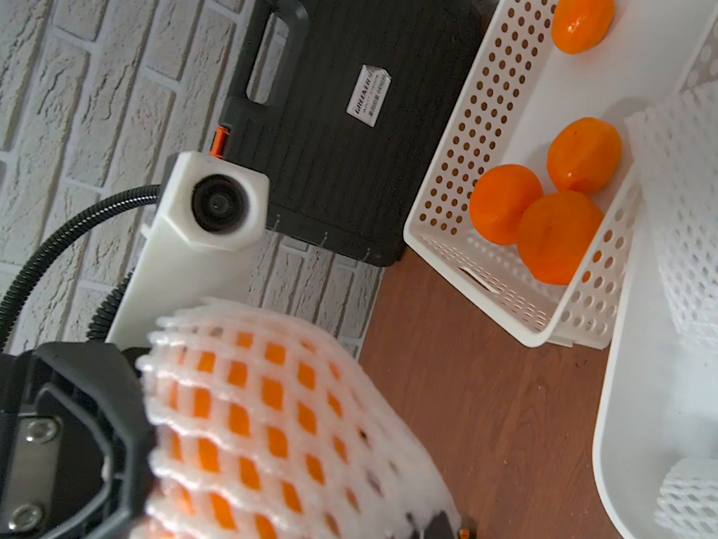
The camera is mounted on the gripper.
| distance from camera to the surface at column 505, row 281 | 42.1 cm |
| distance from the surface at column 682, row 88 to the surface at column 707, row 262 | 9.7 cm |
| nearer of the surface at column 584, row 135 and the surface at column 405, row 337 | the surface at column 584, row 135 |
